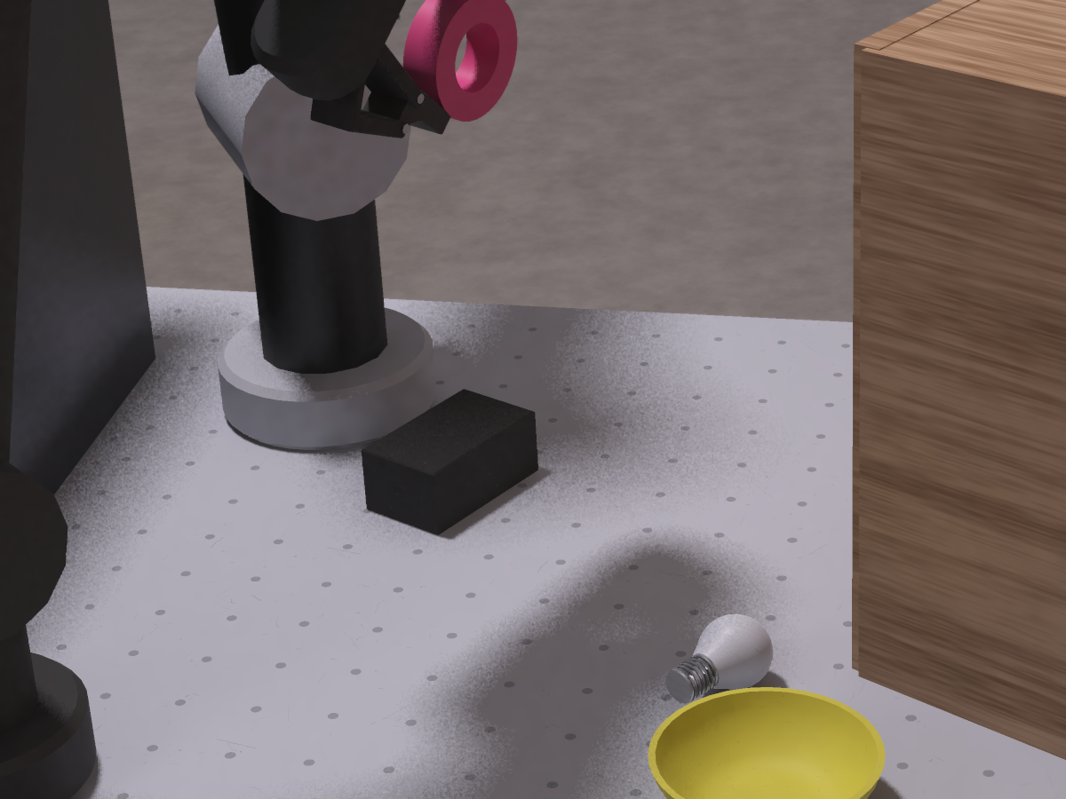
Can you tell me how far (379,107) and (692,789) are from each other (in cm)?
32.6

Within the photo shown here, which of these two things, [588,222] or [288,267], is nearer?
[288,267]

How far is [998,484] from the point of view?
1083 millimetres

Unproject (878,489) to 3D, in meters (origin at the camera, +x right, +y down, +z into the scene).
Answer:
(0.148, 0.039, 1.129)

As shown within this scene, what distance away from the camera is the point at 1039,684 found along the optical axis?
1.109 meters

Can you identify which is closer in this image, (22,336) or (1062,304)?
(1062,304)

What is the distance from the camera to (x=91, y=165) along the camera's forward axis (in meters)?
1.398

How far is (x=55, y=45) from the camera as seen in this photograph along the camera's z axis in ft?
4.406

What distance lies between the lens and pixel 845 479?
1.340 meters

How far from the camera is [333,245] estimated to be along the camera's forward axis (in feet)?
4.496

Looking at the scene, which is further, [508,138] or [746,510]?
[508,138]

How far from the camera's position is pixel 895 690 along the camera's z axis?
1.168 metres

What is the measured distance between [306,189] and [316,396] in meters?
0.115

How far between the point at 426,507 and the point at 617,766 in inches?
8.89

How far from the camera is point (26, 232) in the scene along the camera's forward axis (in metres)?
1.318

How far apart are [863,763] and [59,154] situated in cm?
54.1

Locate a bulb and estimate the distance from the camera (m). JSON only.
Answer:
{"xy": [723, 659], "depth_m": 1.154}

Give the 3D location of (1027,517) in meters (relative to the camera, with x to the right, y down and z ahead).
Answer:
(0.203, 0.048, 1.079)
